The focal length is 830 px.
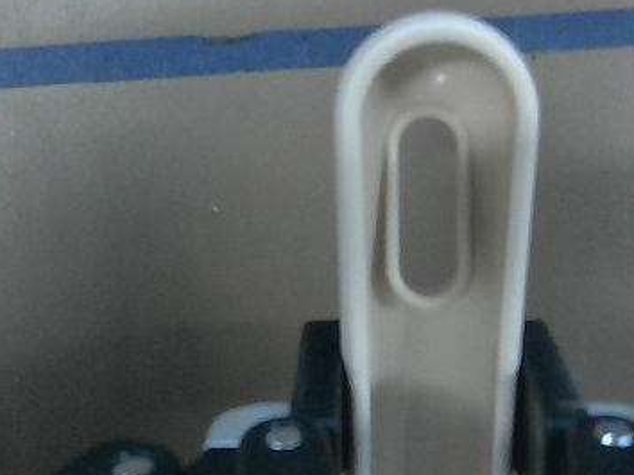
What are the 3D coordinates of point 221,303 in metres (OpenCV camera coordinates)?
(-0.025, 0.017, 0.218)

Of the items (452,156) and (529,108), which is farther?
(452,156)

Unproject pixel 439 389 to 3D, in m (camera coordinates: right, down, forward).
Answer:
(0.023, 0.029, 0.159)

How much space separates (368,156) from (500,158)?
2.5cm

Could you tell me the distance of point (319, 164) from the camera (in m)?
0.212

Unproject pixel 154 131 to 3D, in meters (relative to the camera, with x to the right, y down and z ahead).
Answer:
(-0.041, -0.027, 0.211)

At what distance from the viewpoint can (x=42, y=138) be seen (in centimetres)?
21.2

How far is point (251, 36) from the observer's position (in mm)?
206

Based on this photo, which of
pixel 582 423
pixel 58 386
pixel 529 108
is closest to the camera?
pixel 582 423

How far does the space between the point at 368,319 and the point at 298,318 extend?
0.250ft

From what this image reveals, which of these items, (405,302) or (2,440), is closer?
(405,302)

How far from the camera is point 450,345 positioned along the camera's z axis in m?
0.158

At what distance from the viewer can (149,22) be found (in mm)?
206

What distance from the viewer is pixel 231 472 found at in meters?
0.113

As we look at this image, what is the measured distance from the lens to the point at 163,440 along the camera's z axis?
0.224m

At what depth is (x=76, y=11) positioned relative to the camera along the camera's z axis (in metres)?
0.206

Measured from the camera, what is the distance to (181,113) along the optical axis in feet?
0.689

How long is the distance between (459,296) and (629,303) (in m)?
0.080

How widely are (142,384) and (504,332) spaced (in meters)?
0.113

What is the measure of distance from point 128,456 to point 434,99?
0.087m

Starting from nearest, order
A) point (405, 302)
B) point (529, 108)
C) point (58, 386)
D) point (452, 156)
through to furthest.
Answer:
point (529, 108) → point (405, 302) → point (452, 156) → point (58, 386)

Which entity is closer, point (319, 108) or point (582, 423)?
point (582, 423)

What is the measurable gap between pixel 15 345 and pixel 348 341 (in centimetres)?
11.5
